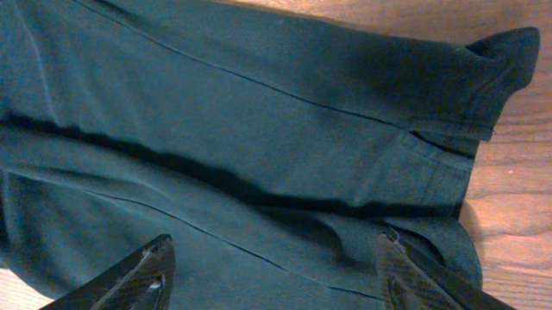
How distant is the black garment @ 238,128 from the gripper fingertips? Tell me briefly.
The distance separating the black garment @ 238,128 from the fingertips is 12.7 centimeters.
